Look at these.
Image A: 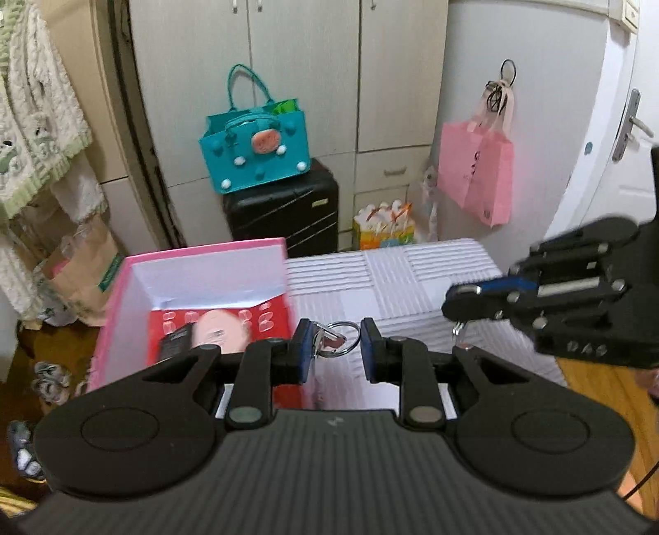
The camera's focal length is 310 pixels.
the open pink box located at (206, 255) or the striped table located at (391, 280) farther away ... the striped table
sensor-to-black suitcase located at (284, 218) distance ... 91.9 cm
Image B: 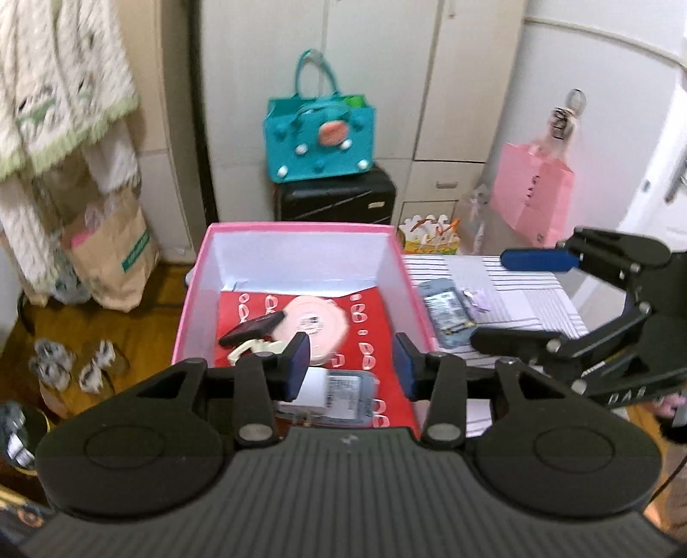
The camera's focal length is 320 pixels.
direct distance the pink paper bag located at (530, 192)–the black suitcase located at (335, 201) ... 61.6 cm
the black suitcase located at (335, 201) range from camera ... 88.5 cm
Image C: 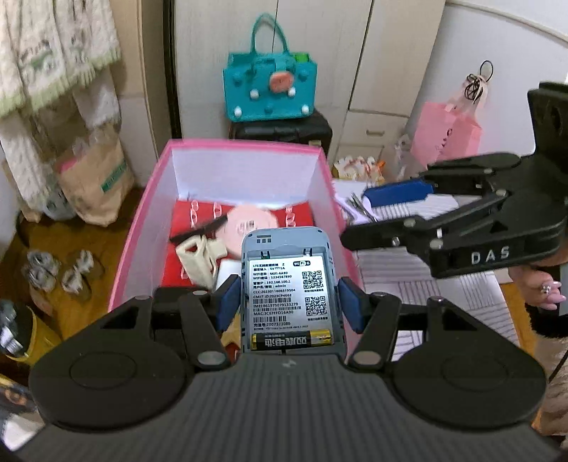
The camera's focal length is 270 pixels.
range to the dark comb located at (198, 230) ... 29.7 cm
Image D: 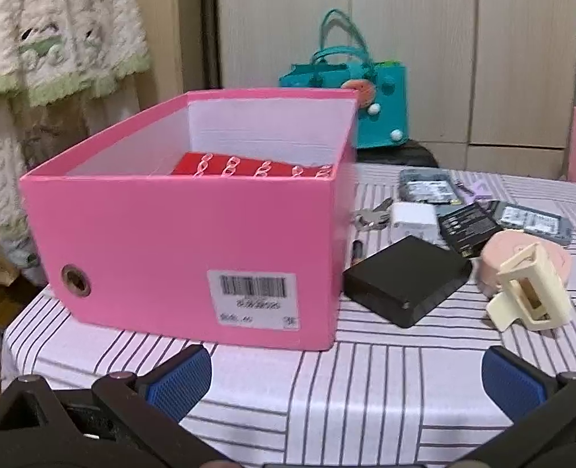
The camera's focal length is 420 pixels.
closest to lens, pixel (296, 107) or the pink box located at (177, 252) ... the pink box located at (177, 252)
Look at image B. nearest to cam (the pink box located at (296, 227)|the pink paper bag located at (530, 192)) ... the pink box
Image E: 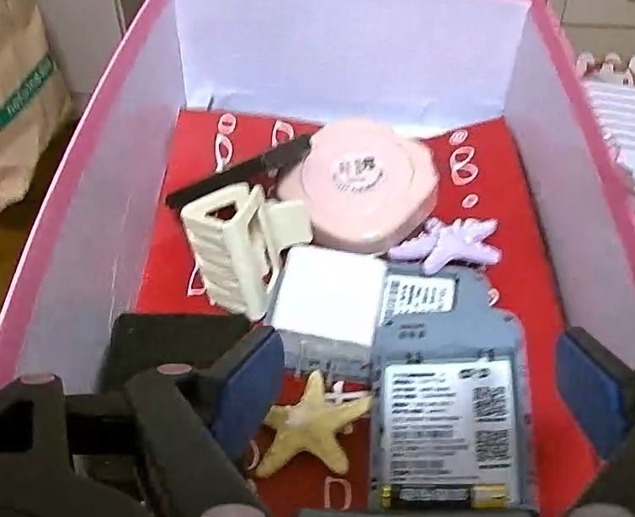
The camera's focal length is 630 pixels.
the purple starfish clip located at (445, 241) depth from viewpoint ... 28.6 cm
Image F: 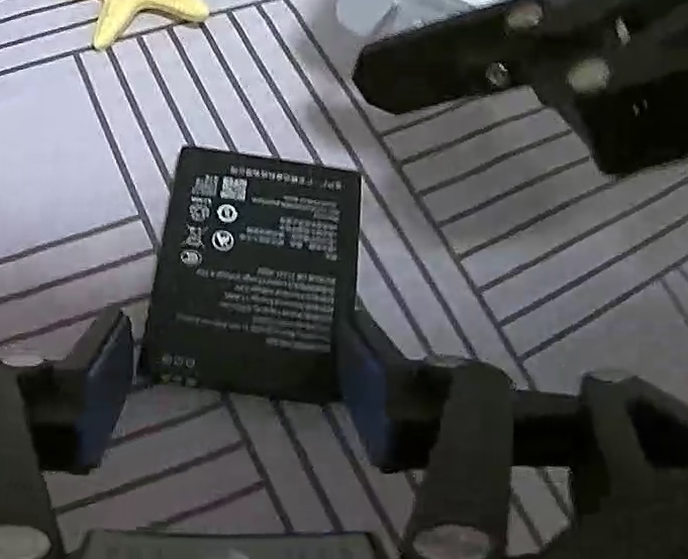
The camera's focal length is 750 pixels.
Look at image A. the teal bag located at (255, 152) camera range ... 78.3 cm
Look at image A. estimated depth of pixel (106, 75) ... 69.7 cm
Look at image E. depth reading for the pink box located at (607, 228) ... 21.7 cm
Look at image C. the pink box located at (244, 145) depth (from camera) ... 32.9 cm
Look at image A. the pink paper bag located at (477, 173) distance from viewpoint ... 86.1 cm
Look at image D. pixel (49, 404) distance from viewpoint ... 7.8 cm
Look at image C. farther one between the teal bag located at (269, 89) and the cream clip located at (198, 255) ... the teal bag
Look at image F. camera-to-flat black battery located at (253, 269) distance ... 18.1 cm
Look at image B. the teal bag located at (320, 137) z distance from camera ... 76.7 cm
